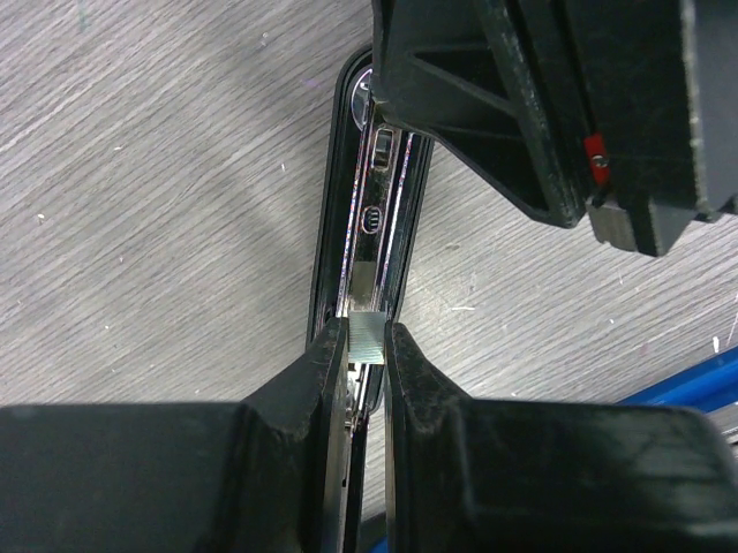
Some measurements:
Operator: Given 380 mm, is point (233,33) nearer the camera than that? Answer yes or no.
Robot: yes
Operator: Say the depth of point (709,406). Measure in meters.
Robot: approx. 0.21 m
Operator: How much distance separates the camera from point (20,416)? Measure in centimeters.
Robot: approx. 3 cm
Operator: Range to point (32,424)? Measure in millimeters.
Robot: approx. 33 mm
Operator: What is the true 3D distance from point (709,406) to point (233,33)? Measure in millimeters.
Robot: approx. 261 mm
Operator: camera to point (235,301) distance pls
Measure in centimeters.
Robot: approx. 20 cm
